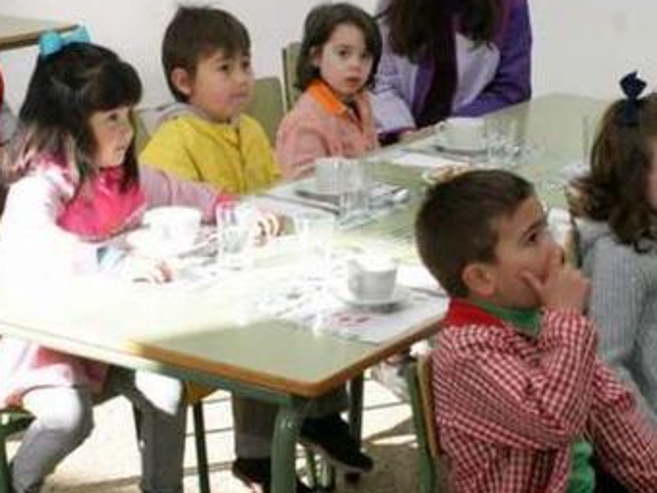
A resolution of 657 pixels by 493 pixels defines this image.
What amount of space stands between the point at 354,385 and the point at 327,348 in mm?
1148

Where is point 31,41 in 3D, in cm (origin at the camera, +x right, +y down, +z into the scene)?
(-95, -66, 502)

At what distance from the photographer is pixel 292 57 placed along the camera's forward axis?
14.2ft

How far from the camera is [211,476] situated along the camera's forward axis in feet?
11.3

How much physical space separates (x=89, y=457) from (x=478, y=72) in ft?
4.91

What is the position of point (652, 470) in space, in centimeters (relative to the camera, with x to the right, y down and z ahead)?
(45, 31, 220)

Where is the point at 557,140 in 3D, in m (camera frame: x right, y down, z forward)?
(0.56, -0.26, 3.80)

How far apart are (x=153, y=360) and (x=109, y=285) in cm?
30

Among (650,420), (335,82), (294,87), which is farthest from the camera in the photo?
(294,87)

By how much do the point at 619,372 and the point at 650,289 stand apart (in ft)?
0.49

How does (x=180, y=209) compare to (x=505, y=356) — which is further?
(x=180, y=209)

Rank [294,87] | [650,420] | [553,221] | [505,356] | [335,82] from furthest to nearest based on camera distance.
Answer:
1. [294,87]
2. [335,82]
3. [553,221]
4. [650,420]
5. [505,356]

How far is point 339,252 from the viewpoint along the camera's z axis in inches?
108

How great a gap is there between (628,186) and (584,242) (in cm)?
12

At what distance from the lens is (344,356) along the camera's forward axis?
7.24ft

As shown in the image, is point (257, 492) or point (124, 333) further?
point (257, 492)

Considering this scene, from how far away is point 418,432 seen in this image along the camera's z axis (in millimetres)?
2090

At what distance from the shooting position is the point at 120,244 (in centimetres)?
274

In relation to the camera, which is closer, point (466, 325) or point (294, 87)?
point (466, 325)

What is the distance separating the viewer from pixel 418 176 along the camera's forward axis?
3380mm

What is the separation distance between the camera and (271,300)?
2438mm

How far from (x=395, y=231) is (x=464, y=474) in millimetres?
903

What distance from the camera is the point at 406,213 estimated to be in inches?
121
